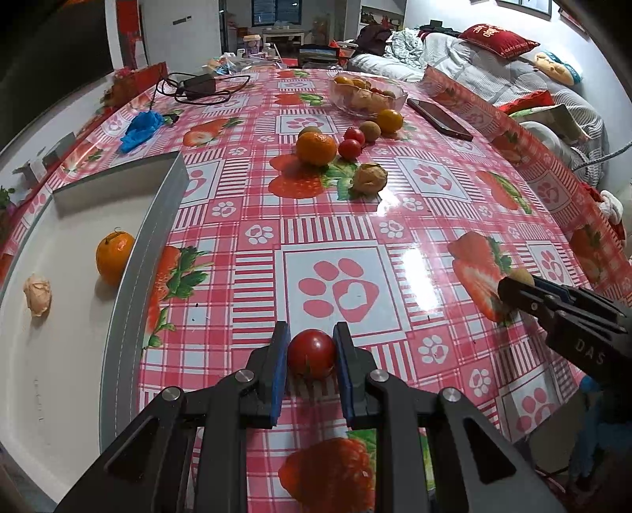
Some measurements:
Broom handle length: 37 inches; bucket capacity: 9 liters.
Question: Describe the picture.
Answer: A robot gripper holds a small round red item over a table with a red and white patterned cloth, with fruit, a tray and a phone on it and a cluttered couch behind.

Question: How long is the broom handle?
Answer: 37 inches.

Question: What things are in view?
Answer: A gripper, a tray, oranges, small red round items, a bowl, a phone, cables, a patterned tablecloth, cushions and a couch.

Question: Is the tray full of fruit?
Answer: No, it is mostly empty.

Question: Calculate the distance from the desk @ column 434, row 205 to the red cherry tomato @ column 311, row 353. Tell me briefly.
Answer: Straight line: 6.8 in.

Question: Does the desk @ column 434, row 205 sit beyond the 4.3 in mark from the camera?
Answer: yes

